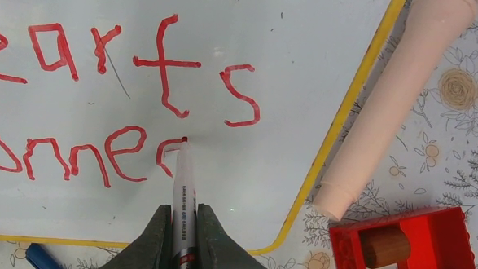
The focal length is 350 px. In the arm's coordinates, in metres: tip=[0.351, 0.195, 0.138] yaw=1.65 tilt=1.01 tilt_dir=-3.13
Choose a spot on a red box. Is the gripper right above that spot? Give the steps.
Red box: pixel (433, 227)
Going straight down, the gripper lands at: (184, 213)
Error right in the picture ≈ 0.215 m
Error up in the picture ≈ -0.012 m
Picture right, in the arm's axes = (cos(yaw), sin(yaw)) = (cos(1.65), sin(1.65)) = (-0.079, 0.997)
Picture up, in the arm's axes = (-sin(yaw), cos(yaw)) = (-0.997, -0.079)
Move = error right × picture right + error up × picture up = 0.215 × (-0.079, 0.997) + (-0.012) × (-0.997, -0.079) = (-0.005, 0.215) m
Goal = tip + move = (0.351, 0.195) + (-0.005, 0.215) = (0.346, 0.410) m
Length of the move = √((-0.005)² + 0.215²) = 0.215 m
Lined up (within 0.02 m)? 0.215 ≥ 0.02, so no
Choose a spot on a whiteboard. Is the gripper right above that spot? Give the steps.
Whiteboard: pixel (50, 68)
Going straight down, the gripper lands at: (184, 213)
Error right in the picture ≈ -0.063 m
Error up in the picture ≈ 0.068 m
Picture right, in the arm's axes = (cos(yaw), sin(yaw)) = (cos(1.65), sin(1.65)) = (-0.079, 0.997)
Picture up, in the arm's axes = (-sin(yaw), cos(yaw)) = (-0.997, -0.079)
Move = error right × picture right + error up × picture up = -0.063 × (-0.079, 0.997) + 0.068 × (-0.997, -0.079) = (-0.063, -0.068) m
Goal = tip + move = (0.351, 0.195) + (-0.063, -0.068) = (0.288, 0.127) m
Length of the move = √((-0.063)² + (-0.068)²) = 0.093 m
Lined up (within 0.02 m)? 0.093 ≥ 0.02, so no
